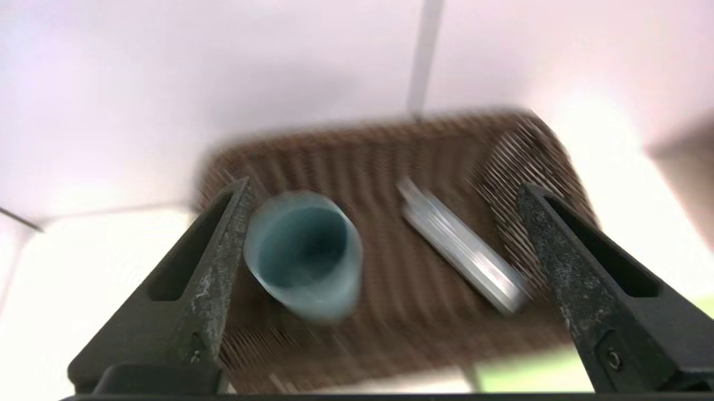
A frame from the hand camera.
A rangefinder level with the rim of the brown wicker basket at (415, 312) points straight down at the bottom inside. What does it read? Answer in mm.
90

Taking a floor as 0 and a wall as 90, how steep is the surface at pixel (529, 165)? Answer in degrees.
71

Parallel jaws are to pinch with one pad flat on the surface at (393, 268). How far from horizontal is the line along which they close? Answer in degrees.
89

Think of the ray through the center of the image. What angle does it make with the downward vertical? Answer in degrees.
28

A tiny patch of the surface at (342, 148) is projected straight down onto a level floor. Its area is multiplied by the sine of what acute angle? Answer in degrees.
6

